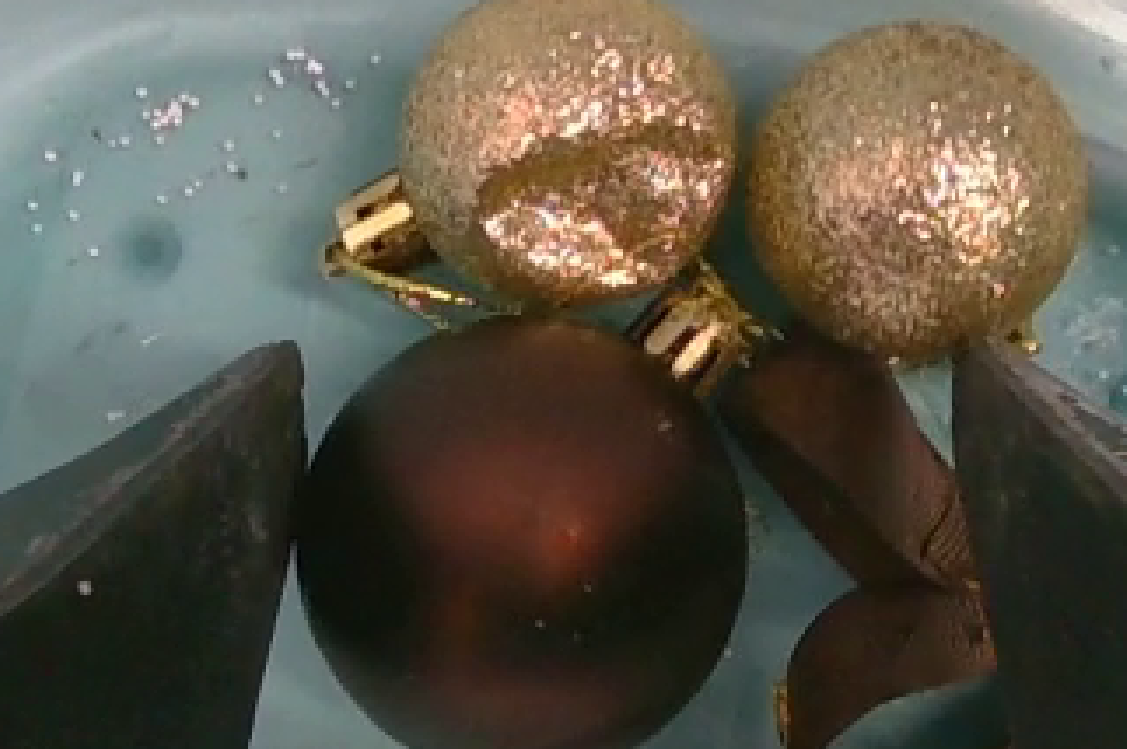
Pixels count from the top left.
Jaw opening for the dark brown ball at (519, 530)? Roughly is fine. 5 cm
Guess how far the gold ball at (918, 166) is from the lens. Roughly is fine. 15 cm
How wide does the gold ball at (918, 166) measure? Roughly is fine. 4 cm
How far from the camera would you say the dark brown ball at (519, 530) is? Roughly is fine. 13 cm
